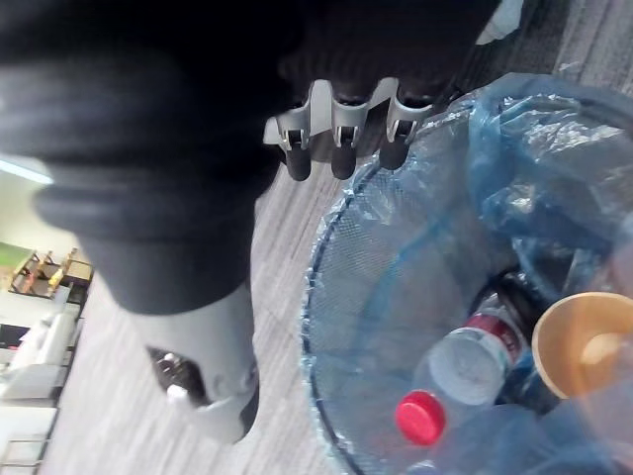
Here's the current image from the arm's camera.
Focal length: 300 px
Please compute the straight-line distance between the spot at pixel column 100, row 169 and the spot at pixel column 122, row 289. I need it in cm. roughly 2.6 centimeters
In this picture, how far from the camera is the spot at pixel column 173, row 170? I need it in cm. roughly 5.0 centimeters
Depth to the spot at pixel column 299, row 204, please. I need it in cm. roughly 85.3 centimeters
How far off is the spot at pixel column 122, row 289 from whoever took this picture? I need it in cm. roughly 6.1 centimeters
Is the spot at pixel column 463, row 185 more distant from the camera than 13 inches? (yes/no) no
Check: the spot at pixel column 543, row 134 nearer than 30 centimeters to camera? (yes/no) yes
